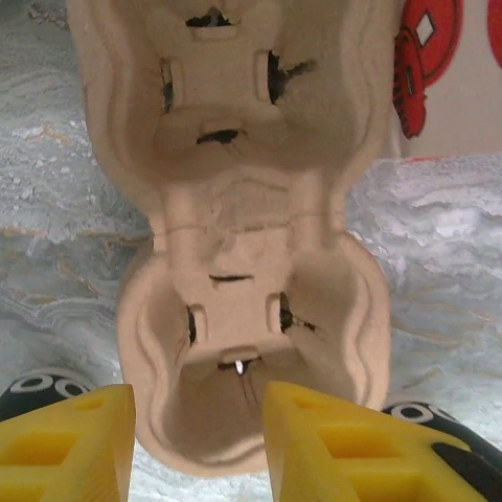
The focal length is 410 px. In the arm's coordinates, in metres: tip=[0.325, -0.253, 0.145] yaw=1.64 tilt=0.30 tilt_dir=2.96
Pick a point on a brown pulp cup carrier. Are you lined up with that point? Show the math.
Brown pulp cup carrier: pixel (238, 114)
Spot straight below the gripper: (181, 299)
Offset right in the image ~ 0.026 m
Offset up in the image ~ 0.080 m
Image right, in the arm's axes = (cos(yaw), sin(yaw)) = (cos(1.64), sin(1.64)) = (-0.069, 0.998)
Image up, in the arm's axes = (-sin(yaw), cos(yaw)) = (-0.998, -0.069)
Move = offset right * image right + offset up * image up = 0.026 * (-0.069, 0.998) + 0.080 * (-0.998, -0.069) = (-0.082, 0.020) m
Goal = tip + move = (0.325, -0.253) + (-0.082, 0.020) = (0.243, -0.233) m
Distance to move = sqrt((-0.082)**2 + 0.020**2) = 0.084 m
Lined up (within 0.02 m)? 0.084 >= 0.02, so no
